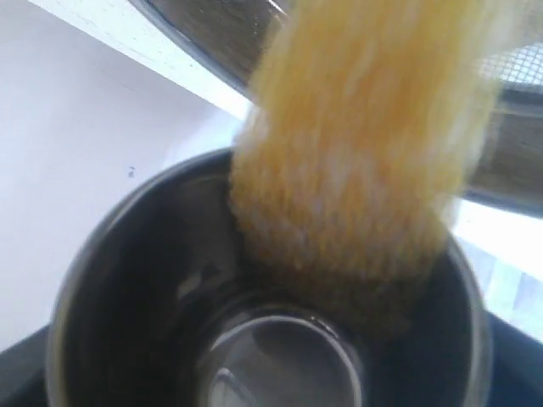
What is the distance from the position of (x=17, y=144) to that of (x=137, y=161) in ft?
0.379

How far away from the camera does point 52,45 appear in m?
0.434

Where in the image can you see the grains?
(365,162)

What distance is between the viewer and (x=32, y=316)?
42.5 centimetres

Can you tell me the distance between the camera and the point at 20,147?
426mm

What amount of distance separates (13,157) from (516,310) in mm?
713

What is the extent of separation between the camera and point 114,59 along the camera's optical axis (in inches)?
17.84

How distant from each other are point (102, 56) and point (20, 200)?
0.560 feet

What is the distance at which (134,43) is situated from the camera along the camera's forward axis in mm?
351

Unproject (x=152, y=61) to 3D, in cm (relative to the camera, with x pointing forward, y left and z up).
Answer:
(36.9, 10.4, 10.9)

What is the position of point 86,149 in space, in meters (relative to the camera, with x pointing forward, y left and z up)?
(0.446, 0.195, 0.037)

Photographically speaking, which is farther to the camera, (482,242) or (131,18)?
(482,242)

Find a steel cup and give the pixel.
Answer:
[94, 289]

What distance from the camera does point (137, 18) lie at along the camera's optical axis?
0.975 ft

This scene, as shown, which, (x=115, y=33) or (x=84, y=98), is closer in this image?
(x=115, y=33)

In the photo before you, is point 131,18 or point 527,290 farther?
point 527,290

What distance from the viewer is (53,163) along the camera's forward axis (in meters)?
0.436

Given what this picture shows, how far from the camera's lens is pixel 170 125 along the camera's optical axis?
474mm

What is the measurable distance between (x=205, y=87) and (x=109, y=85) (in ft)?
0.437
